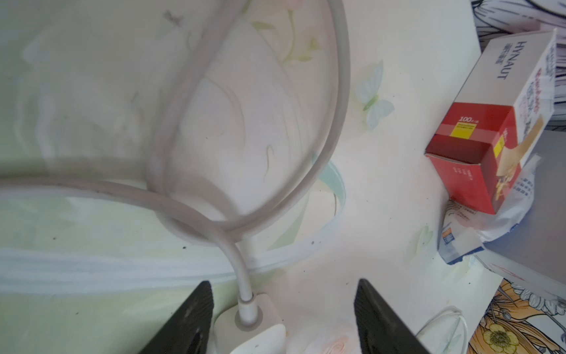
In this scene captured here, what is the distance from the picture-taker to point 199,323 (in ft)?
0.273

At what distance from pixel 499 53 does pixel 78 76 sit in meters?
0.321

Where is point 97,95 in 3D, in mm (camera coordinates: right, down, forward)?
(-74, -30, 88)

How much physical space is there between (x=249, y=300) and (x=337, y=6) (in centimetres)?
17.3

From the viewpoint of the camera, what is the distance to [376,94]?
0.537ft

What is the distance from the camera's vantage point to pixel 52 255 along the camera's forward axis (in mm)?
97

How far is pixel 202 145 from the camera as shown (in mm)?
113

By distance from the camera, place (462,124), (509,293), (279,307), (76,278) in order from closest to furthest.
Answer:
1. (76,278)
2. (279,307)
3. (462,124)
4. (509,293)

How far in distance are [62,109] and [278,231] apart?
0.399 ft

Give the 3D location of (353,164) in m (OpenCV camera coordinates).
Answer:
(0.055, -0.009, 0.173)

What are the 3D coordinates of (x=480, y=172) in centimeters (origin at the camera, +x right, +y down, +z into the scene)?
(17.2, -0.4, 19.0)

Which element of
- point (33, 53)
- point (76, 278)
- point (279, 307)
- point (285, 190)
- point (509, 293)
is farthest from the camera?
point (509, 293)

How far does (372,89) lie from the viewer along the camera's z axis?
0.160 metres

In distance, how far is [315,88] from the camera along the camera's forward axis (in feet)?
0.446

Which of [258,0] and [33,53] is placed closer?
[33,53]

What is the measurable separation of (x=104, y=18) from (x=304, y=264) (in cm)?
17.5

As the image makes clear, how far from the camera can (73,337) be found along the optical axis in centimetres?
11.0

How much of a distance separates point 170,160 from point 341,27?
122 mm

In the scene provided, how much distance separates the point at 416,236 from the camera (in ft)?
0.857

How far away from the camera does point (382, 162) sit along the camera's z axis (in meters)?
0.191

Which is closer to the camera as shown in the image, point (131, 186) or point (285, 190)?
point (131, 186)

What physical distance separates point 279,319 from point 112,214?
11.3cm

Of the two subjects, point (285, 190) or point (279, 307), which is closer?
point (285, 190)
